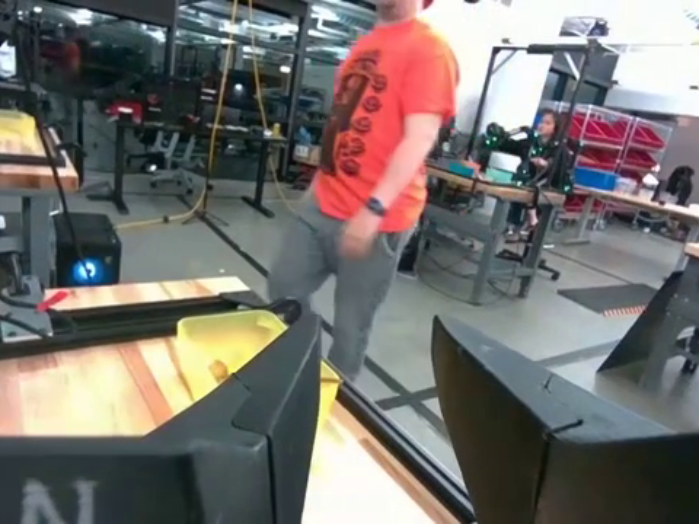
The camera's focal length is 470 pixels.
Give the 3D distance separating the spot at column 222, row 326 and the orange shirt at column 380, row 101. A rough figure will do. Don't use digits.
three feet
Find the real distance, not the image one, between the spot at column 501, row 329 and the spot at column 532, row 307. A rough figure will do. Don't use digits.
two feet
I'd like the distance from the camera to the orange shirt at column 380, row 101. A rough figure will do. Don't use digits.
four feet
From the camera's point of view, how much farther is the spot at column 501, row 329 than the spot at column 222, row 326? A rough figure will do. Don't use digits.
eight feet
Check if the spot at column 163, row 261 is closer to camera than the spot at column 621, row 216. Reply YES or NO.
YES
Could you figure out which of the spot at column 207, row 121 and the spot at column 532, row 307 is farther away?
the spot at column 207, row 121
